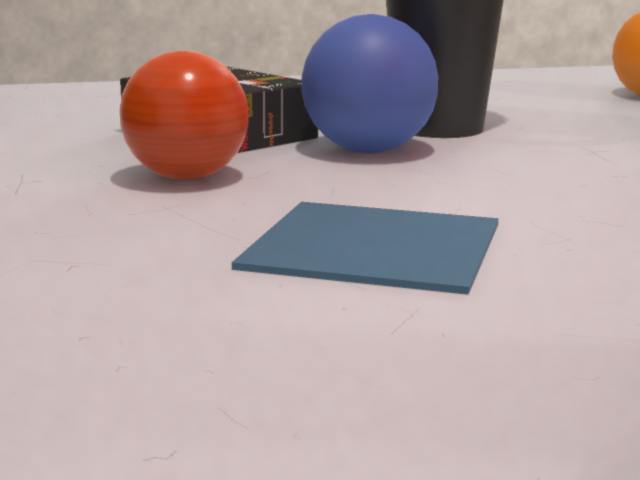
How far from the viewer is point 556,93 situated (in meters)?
0.689

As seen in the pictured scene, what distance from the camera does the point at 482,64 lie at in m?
0.540

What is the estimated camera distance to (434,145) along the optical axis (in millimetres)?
531

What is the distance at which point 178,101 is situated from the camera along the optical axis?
0.425 metres

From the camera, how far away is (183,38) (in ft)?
10.194

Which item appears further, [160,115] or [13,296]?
[160,115]

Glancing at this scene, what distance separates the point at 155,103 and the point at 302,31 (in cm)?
277.1

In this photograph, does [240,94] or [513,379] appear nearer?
[513,379]

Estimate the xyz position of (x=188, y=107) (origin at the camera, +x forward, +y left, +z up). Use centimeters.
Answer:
(42.6, 5.5, 5.5)

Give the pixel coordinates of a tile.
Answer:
(373, 247)

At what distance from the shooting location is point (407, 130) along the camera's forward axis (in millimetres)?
491

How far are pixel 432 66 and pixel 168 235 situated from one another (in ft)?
0.579

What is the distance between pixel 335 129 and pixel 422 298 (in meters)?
0.187

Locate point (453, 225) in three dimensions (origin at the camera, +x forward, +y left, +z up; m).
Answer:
(0.386, -0.050, 0.005)

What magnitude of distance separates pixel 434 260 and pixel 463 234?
0.108ft

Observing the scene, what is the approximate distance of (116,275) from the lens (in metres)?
0.338

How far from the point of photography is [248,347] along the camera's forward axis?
0.283 metres

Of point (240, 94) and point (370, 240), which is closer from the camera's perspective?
point (370, 240)
